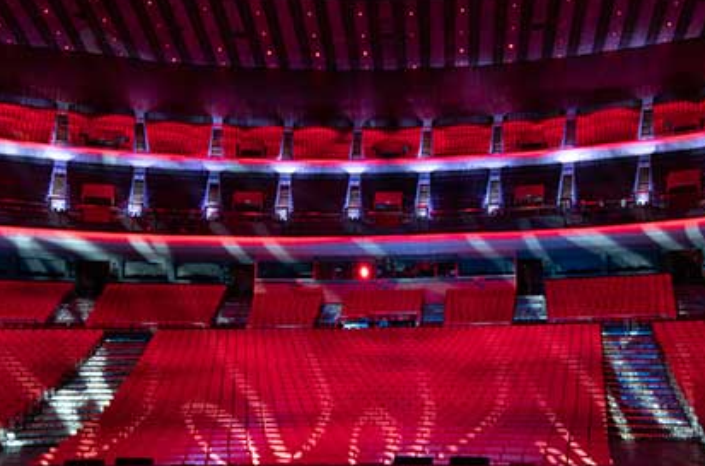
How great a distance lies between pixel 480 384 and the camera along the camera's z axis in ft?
58.4

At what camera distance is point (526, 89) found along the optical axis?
84.1ft

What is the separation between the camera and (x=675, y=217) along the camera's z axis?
23.0m

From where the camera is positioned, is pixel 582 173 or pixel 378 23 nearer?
pixel 378 23

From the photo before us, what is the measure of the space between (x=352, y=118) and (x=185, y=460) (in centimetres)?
1647

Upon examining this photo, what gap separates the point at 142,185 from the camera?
28.4 m

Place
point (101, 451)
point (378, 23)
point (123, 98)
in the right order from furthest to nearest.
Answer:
point (123, 98) → point (378, 23) → point (101, 451)

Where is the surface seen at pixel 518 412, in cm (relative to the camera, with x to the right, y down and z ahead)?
(326, 345, 1603)

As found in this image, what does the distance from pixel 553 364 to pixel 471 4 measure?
9502mm

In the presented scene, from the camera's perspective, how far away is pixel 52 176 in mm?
27169

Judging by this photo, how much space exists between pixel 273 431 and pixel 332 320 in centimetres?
999

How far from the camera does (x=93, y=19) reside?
22.0 metres

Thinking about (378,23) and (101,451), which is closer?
(101,451)

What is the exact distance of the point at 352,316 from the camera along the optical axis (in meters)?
25.4

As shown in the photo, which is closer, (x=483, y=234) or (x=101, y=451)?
(x=101, y=451)

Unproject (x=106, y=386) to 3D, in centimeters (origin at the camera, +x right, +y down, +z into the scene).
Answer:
(-567, 349, 1923)

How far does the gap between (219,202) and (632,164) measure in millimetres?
14197

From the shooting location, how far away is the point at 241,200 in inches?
1128

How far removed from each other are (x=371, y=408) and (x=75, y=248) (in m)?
13.1

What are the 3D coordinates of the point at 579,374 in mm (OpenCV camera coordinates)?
(5020, 3069, 17927)

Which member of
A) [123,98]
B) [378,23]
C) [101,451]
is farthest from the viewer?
[123,98]

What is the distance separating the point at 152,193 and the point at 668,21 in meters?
17.8

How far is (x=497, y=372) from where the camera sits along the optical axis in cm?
1842
